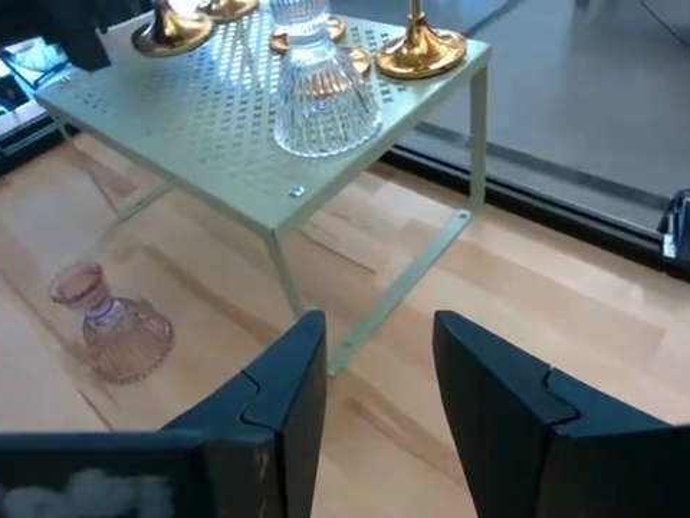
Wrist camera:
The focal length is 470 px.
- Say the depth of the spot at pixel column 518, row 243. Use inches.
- Approx. 16.1 inches
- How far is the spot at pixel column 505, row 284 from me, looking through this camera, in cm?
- Approx. 38.2 centimetres
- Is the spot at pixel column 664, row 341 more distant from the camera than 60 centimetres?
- No
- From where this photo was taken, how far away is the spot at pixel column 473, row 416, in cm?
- Approx. 8.3 centimetres
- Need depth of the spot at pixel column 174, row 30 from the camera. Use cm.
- Approx. 42.6 centimetres
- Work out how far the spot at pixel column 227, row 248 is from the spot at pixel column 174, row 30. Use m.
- Approx. 0.206 metres
